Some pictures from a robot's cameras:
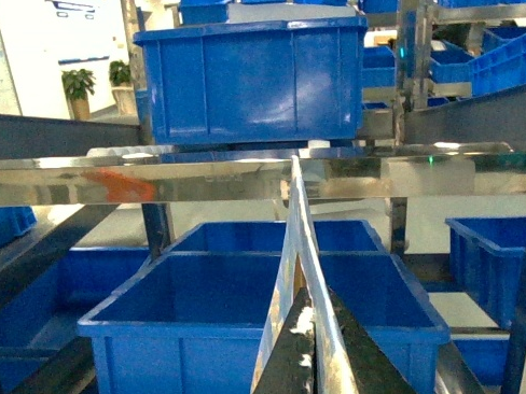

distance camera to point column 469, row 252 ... 0.99 m.
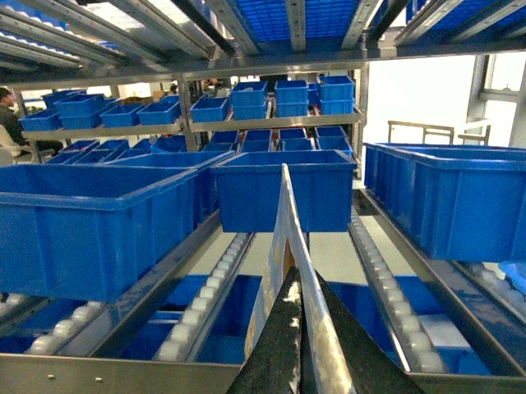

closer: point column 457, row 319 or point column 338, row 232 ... Point column 457, row 319.
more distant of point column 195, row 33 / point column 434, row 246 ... Point column 195, row 33.
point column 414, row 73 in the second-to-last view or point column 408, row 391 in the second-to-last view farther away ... Point column 414, row 73 in the second-to-last view.
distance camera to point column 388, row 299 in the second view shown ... 0.51 m.
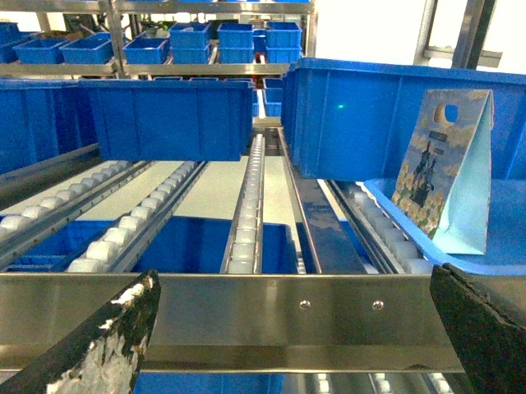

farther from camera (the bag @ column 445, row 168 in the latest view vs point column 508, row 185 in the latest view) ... Point column 508, row 185 in the latest view.
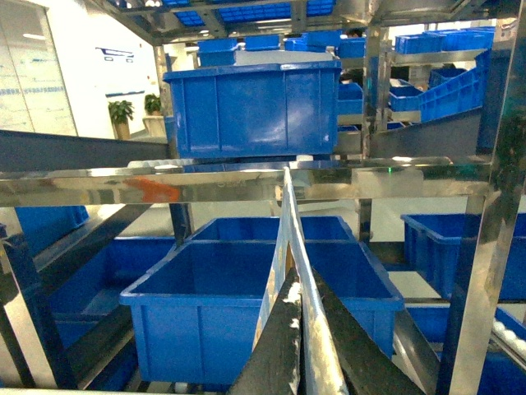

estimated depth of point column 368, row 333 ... 0.53 m.
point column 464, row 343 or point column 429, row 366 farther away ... Point column 429, row 366.
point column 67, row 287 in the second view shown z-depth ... 0.49 m.
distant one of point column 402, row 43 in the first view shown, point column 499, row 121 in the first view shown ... Point column 402, row 43 in the first view shown.
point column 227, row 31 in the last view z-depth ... 0.96 m.
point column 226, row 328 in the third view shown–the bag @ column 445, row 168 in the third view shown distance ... 0.25 m.
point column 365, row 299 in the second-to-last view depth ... 0.26 m.
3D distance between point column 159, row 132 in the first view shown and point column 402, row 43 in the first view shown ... 0.61 m.
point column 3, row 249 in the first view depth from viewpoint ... 0.71 m.
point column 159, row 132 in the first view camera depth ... 0.69 m.
